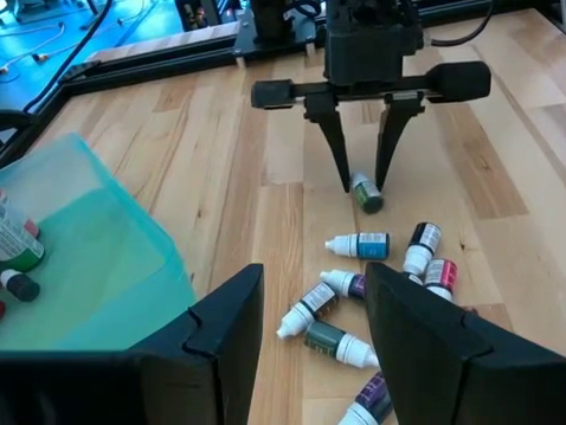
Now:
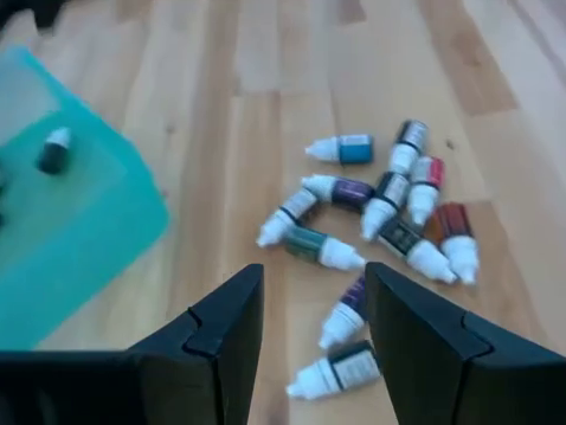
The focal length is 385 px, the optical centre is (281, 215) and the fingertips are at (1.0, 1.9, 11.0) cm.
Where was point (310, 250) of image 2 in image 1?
[327, 345]
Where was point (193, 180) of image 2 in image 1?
[219, 265]
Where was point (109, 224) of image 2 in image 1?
[140, 308]
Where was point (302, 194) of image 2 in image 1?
[321, 288]
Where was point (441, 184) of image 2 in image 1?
[453, 286]
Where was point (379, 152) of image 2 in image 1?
[395, 251]
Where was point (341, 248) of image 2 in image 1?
[357, 345]
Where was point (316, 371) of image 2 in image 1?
out of view
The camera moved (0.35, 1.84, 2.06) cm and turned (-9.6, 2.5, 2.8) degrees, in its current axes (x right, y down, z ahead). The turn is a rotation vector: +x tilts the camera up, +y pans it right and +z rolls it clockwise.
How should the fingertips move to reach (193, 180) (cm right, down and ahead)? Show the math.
Same point in image 1: (219, 265)
Lens distortion: small
With the camera's turn undone = (219, 265) rotated by (9.6, -2.5, -2.8) degrees = (203, 204)
Shift in y = 204 - 180 = 24 px
Pixels from centre = 204 - 215 = -11 px
Depth = (focal length * move down - pixels from centre * move ahead) / shift = (385 * 1.84 - (-11) * 2.06) / 24 = (708.4 - (-22.66)) / 24 = 731.06 / 24 = 30.5 cm
Right of the camera = (x - centre x) * depth / focal length = (193 - 281) * 30.5 / 385 = -7.0 cm
Down from the camera = (y - centre y) * depth / focal length = (180 - 215) * 30.5 / 385 = -2.8 cm
From the fingertips = (right, down, depth) - fingertips = (-7.0, -2.8, 30.5) - (1.0, 1.9, 11.0) = (-8.0, -4.7, 19.5) cm
Is that point where the fingertips would close? no
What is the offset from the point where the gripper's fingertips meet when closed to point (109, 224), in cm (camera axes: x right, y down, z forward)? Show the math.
Same point in image 1: (140, 308)
Lens distortion: small
With the camera's turn undone = (140, 308) rotated by (9.6, -2.5, -2.8) degrees = (128, 250)
Shift in y = 250 - 224 = 26 px
Pixels from centre = 250 - 215 = 35 px
Depth = (focal length * move down - pixels from centre * move ahead) / shift = (385 * 1.84 - 35 * 2.06) / 26 = (708.4 - 72.1) / 26 = 636.3 / 26 = 24.5 cm
Right of the camera = (x - centre x) * depth / focal length = (109 - 281) * 24.5 / 385 = -10.9 cm
Down from the camera = (y - centre y) * depth / focal length = (224 - 215) * 24.5 / 385 = 0.6 cm
From the fingertips = (right, down, depth) - fingertips = (-10.9, 0.6, 24.5) - (1.0, 1.9, 11.0) = (-11.9, -1.3, 13.5) cm
Is that point where the fingertips would close? no
